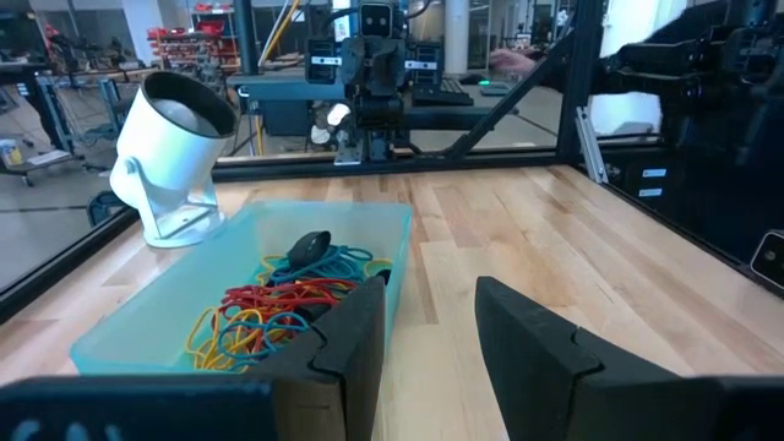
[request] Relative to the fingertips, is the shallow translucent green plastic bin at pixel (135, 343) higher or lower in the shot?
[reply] The shallow translucent green plastic bin at pixel (135, 343) is lower in the shot.
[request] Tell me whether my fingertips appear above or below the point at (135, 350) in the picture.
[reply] The fingertips appear above the point at (135, 350) in the picture.
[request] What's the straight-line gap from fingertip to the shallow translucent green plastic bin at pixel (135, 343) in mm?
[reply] The shallow translucent green plastic bin at pixel (135, 343) is 260 millimetres away.
